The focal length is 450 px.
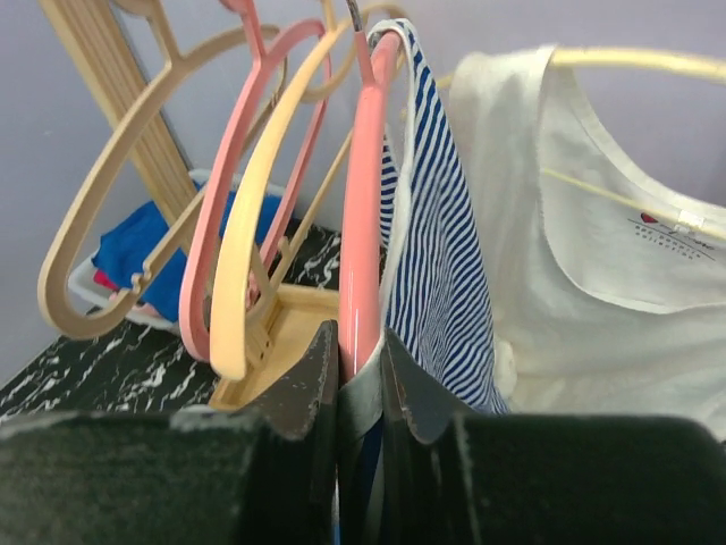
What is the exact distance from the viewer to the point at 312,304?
29.62 inches

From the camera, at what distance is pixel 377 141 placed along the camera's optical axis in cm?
16.0

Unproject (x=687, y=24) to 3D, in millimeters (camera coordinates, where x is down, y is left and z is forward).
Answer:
(-232, -294, 403)

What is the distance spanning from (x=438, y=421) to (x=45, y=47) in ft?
2.989

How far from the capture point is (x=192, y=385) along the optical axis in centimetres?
70.5

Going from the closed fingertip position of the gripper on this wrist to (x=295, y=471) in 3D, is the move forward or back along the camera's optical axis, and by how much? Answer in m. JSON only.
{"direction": "back", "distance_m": 0.101}

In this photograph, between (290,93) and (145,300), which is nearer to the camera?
(290,93)

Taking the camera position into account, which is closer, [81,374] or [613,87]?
[613,87]

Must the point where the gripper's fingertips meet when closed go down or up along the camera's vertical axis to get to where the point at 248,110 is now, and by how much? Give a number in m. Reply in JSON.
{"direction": "up", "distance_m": 0.135}

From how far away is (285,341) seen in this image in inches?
28.83

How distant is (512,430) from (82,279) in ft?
2.850

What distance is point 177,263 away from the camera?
69.4 cm

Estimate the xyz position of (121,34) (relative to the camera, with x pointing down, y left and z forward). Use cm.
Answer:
(-20.6, 20.9, 37.3)

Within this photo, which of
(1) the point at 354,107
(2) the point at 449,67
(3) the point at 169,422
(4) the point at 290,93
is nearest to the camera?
(3) the point at 169,422

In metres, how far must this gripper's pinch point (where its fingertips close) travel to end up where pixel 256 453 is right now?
0.108

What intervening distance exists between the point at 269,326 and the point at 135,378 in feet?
0.775

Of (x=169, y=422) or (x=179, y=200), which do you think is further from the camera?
(x=179, y=200)

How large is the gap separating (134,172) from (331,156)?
443 millimetres

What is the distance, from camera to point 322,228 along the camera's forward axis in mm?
914

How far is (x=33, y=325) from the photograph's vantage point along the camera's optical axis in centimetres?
81.9

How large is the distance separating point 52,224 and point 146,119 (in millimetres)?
623

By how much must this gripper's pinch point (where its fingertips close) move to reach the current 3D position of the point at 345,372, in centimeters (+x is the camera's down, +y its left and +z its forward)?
(0.6, 0.4, -3.2)

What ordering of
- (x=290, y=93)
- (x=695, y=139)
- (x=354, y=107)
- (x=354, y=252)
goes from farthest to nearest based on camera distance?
(x=354, y=107) → (x=695, y=139) → (x=290, y=93) → (x=354, y=252)

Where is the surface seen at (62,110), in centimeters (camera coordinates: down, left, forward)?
(-28.6, 52.3, 75.3)

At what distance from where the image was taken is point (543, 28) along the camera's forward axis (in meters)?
0.462

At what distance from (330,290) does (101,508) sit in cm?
77.4

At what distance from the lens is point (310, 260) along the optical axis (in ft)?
2.815
